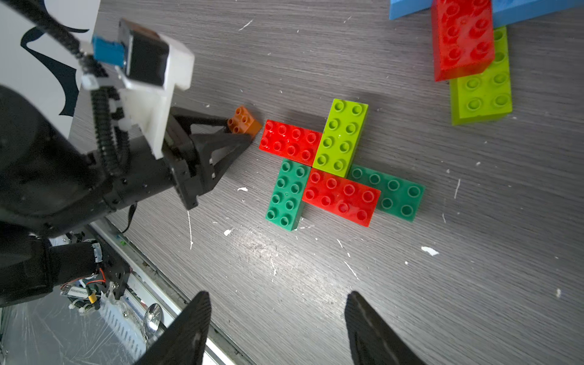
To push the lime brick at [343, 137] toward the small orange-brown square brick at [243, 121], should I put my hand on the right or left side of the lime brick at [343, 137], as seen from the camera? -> Right
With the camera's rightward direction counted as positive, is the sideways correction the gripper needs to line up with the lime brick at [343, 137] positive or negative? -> Positive
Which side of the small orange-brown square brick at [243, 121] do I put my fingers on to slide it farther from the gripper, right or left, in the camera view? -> Right
